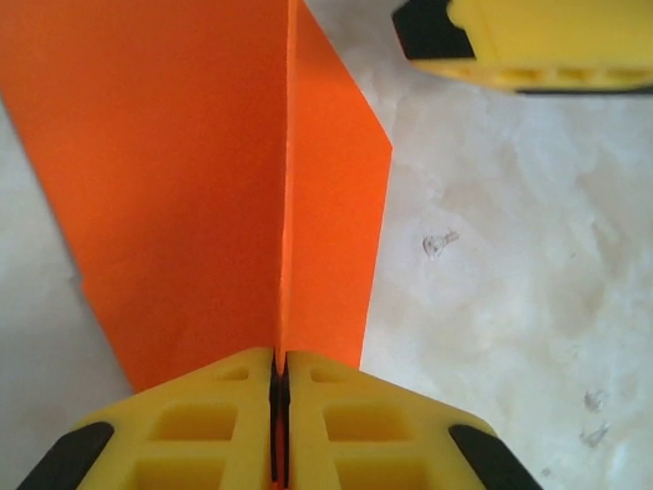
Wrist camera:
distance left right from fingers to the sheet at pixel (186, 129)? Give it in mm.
The left/right gap between the gripper fingers and the sheet at pixel (186, 129) measures 25mm left.
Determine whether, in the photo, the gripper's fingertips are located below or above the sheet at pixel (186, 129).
The gripper's fingertips appear below the sheet at pixel (186, 129) in the photo.
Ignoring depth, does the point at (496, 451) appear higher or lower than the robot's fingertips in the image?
In the image, the point at (496, 451) appears lower than the robot's fingertips.
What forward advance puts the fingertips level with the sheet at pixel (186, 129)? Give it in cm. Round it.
The forward distance from the fingertips along the gripper's pointing direction to the sheet at pixel (186, 129) is 5cm.
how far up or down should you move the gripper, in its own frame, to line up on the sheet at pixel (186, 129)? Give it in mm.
The up/down offset of the sheet at pixel (186, 129) from the tool axis, in the gripper's own frame, is 31mm up.
